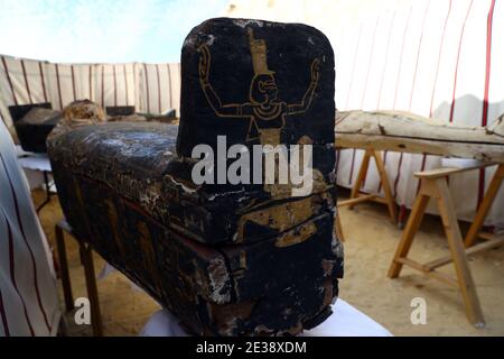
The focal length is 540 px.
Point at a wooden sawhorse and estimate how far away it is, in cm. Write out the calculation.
Location: (87, 274)
Edge pixels: (62, 220), (99, 336)
Apparent size = √((99 − 62)² + (336 − 220)²) = 122 px
True size ≈ 59.7 cm
Distance from the camera = focal length × true size / apparent size = 540 × 59.7 / 122 = 264.2 cm
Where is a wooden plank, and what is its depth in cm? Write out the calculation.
Location: (448, 171)
Edge pixels: (414, 175), (494, 164)
Apparent size = √((494 − 414)² + (175 − 164)²) = 81 px
True size ≈ 48.1 cm
Distance from the camera = focal length × true size / apparent size = 540 × 48.1 / 81 = 320.7 cm
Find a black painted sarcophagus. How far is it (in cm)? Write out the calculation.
Location: (222, 184)
Edge pixels: (184, 323), (264, 22)
Apparent size = √((264 − 184)² + (323 − 22)²) = 311 px
True size ≈ 94.5 cm
Distance from the camera = focal length × true size / apparent size = 540 × 94.5 / 311 = 164.1 cm
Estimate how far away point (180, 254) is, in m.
1.64
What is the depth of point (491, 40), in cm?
418.3
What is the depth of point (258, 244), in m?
1.63
